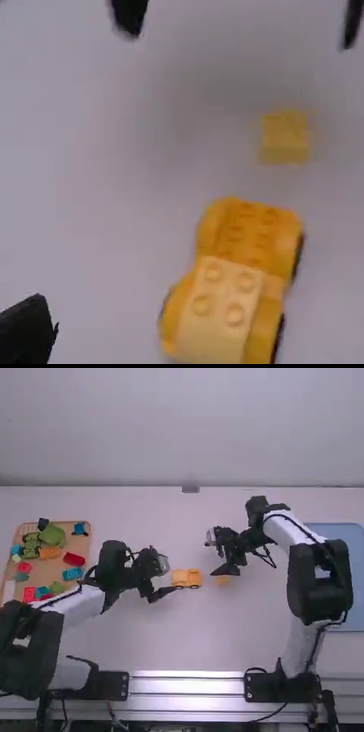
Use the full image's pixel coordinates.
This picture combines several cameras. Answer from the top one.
Q1. How far must the end effector move forward until its tips are level with the loose block seen at (285,136)?
A1. 17.5cm

Q2. For alignment with the loose block seen at (285,136), what lateral step should the arm take?
A2. 3.7cm right

